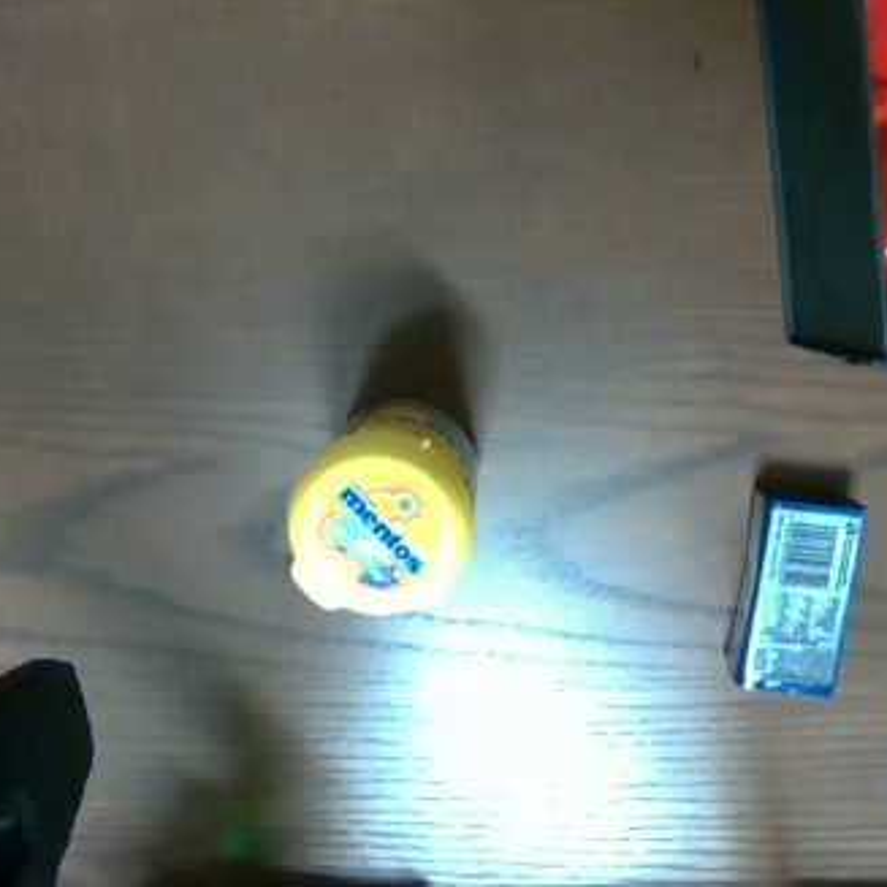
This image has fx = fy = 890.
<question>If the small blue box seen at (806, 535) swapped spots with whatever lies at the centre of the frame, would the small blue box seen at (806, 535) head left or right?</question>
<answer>left</answer>
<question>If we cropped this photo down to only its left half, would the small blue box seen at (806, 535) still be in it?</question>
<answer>no</answer>
